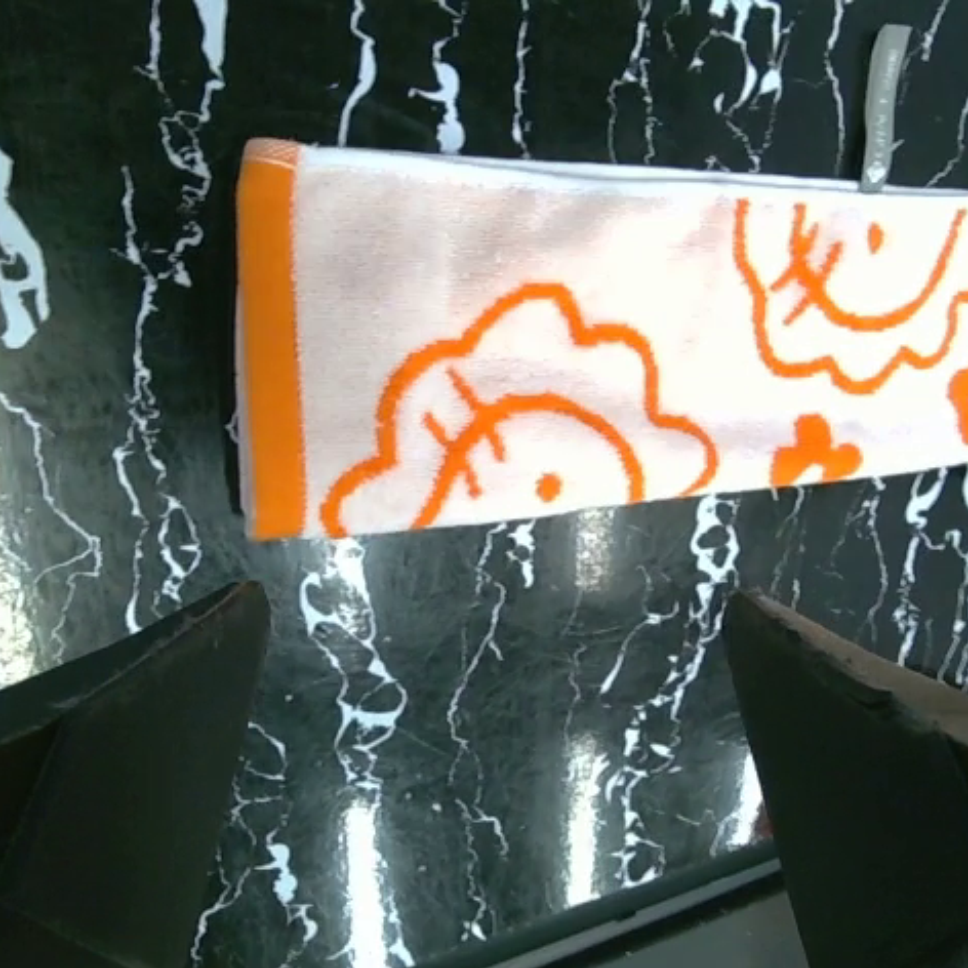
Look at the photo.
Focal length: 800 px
[request] Along the approach vector, what's the offset from the TCP to the towel at pixel (482, 339) in centimeters? Round it. Reply in plain English.
[reply] Around 13 cm to go.
[request] What is the forward (approach-axis) distance from the jaw tips to the small label at pixel (893, 42) in centimeters? Round it. Reply in plain English.
[reply] That'd be 25 cm.
[request] The gripper needs to line up with the small label at pixel (893, 42); what side-to-side move does that take in centimeters? Round it. Reply in plain English.
[reply] Approximately 15 cm to the right.
